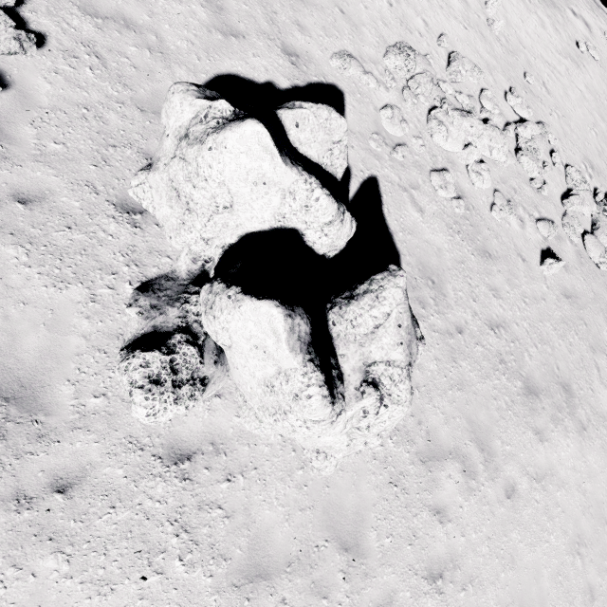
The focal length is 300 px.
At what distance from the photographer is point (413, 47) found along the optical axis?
10.3 meters

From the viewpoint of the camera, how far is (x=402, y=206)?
325 inches

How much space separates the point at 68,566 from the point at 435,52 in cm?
1594

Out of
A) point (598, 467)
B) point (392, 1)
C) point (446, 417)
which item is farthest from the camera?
point (392, 1)

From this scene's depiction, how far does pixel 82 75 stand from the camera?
547cm

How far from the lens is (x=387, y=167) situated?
834 centimetres

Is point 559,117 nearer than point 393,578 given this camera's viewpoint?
No

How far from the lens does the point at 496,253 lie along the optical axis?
9.50m

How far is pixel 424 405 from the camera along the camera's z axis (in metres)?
7.01

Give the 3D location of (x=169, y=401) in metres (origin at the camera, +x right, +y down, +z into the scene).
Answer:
(-1.86, 1.36, 4.21)

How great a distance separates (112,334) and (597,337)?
14.8 m

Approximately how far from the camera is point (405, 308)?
181 inches

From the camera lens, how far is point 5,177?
4.56 meters

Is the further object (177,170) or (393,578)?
(393,578)

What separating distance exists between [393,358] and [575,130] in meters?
16.4

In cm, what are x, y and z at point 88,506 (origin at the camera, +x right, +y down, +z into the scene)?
(-286, 271, 404)

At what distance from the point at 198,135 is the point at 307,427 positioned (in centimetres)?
443

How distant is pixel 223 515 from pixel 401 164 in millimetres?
9153

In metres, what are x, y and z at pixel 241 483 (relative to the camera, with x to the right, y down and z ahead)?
(-1.01, 2.92, 4.94)

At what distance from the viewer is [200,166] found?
4289mm

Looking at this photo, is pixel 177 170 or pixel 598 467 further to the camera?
pixel 598 467

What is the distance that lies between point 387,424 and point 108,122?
698 centimetres

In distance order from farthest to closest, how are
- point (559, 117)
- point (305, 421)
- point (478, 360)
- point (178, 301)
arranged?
point (559, 117) > point (478, 360) > point (178, 301) > point (305, 421)
